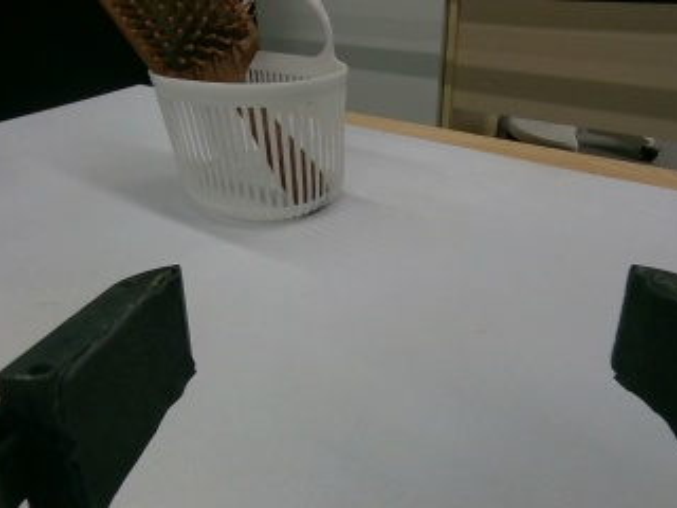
Can you tell if the basket near (254, 138) is closer to the camera than the point at (635, 363)? (yes/no)
no
Depth to the point at (667, 75), please.
1108 millimeters
What's the camera depth reading for the hairbrush near (187, 34)?
297 millimeters
The point at (210, 257) — depth?
293 millimeters
Compared with the point at (614, 147), is the point at (85, 320) closer to the camera? (yes/no)
yes
